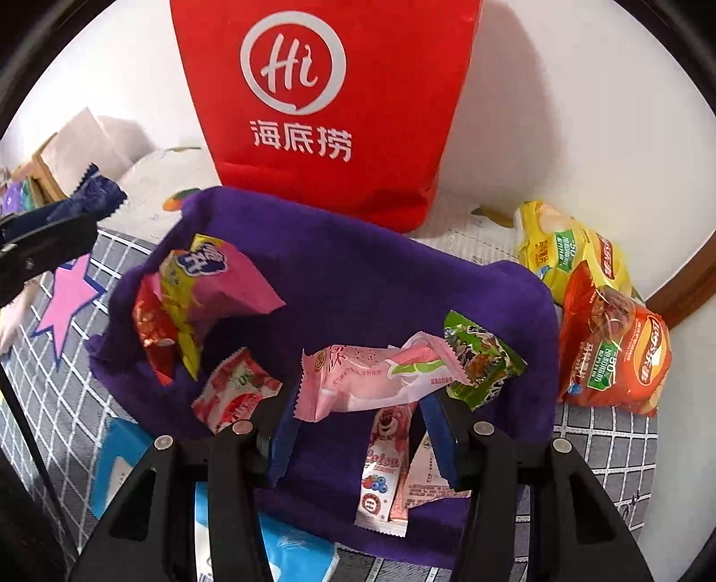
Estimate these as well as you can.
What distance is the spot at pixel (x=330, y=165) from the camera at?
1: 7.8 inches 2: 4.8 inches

1

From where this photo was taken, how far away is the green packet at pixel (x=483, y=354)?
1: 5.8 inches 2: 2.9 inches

1

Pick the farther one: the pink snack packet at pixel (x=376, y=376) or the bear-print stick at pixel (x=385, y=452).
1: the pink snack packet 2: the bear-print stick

2

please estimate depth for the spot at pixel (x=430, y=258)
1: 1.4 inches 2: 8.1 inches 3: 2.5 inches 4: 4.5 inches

2

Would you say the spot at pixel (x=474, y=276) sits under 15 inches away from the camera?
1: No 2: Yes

2

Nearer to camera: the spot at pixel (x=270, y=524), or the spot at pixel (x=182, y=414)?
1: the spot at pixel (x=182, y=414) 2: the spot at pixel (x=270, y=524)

2

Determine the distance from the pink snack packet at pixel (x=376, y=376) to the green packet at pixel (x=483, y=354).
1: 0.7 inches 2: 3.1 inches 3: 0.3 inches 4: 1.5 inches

2

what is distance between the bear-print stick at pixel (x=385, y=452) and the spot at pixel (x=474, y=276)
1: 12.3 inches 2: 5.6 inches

2

